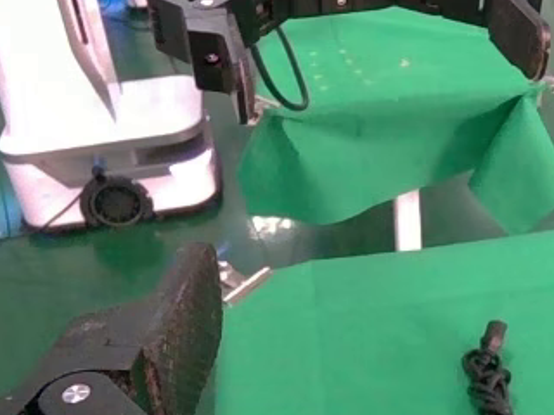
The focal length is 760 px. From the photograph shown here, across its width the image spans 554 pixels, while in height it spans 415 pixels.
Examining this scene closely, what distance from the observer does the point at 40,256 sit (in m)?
2.01

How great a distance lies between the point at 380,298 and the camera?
0.81 metres

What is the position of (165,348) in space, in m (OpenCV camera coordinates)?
(-0.016, 0.021, 0.119)

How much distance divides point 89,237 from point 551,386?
1.55 m

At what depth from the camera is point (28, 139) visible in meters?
1.84

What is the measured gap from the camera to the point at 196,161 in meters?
1.99

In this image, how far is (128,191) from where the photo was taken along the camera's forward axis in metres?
1.98

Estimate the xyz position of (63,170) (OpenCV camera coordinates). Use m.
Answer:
(-0.506, -0.089, 1.964)

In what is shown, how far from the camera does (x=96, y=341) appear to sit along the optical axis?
117 millimetres

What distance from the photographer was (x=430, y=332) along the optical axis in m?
0.76

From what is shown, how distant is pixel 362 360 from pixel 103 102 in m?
1.27

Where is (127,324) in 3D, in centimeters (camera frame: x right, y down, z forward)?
(-2.2, 1.8, 12.0)

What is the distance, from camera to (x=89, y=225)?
6.837ft

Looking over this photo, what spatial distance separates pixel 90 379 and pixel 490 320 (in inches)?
27.61

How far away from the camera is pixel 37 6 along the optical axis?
1695mm
